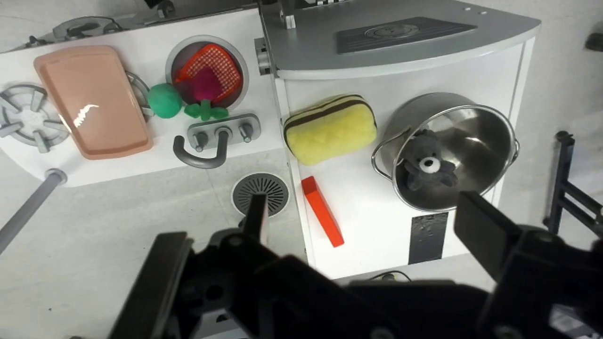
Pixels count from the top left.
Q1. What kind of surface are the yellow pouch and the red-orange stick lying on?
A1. A flat white surface

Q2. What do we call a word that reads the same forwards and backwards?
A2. A word that reads the same in both directions is called a palindrome.

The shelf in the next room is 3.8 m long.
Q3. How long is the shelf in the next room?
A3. 3.8 m

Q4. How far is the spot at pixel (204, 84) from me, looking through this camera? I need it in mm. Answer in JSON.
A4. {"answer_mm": 711}

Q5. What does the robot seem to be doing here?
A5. It seems to be handling or sorting toys and other objects around a play kitchen.

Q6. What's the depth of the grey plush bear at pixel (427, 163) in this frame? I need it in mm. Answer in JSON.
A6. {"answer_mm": 358}

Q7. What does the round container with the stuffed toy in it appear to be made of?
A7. Shiny metal

